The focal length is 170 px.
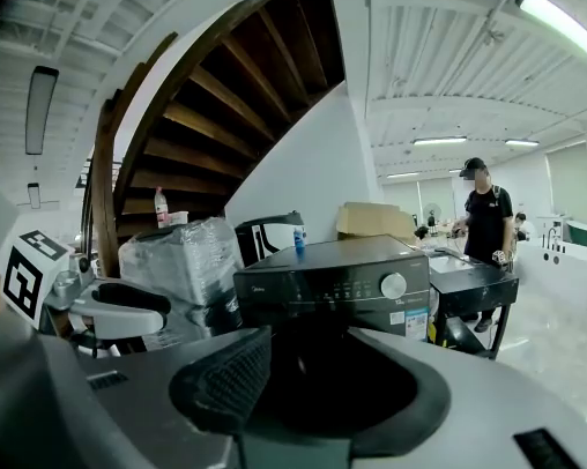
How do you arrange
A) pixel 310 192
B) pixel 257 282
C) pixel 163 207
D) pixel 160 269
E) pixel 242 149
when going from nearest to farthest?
pixel 257 282 → pixel 160 269 → pixel 163 207 → pixel 242 149 → pixel 310 192

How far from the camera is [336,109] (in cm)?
169.2

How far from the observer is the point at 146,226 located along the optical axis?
1377mm

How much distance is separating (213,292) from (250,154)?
1.498 metres

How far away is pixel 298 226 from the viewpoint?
5.149 feet

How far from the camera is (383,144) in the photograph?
12.110 feet

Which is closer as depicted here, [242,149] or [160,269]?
[160,269]

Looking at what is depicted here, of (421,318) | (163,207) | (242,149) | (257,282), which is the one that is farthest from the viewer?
(242,149)

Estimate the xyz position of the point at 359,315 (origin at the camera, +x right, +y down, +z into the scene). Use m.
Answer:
(0.176, 0.217, 0.418)

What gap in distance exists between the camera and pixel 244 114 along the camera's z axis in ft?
4.223

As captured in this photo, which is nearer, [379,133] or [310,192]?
[310,192]

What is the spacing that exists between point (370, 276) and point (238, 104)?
153.4 centimetres

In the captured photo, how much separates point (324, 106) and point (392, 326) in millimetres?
2137

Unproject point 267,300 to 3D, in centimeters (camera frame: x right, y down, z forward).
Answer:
(-8.2, 20.4, 51.5)

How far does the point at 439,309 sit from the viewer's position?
682mm

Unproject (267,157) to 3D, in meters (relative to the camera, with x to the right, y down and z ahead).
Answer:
(-0.302, -0.880, 1.915)

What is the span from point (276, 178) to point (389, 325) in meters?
1.811

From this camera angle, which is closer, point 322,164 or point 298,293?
point 298,293

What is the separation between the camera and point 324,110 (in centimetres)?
171.3

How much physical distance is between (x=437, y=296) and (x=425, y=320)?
1.689 ft

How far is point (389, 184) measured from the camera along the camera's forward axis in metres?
4.727

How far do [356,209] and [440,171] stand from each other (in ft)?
17.184

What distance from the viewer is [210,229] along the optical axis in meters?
0.875
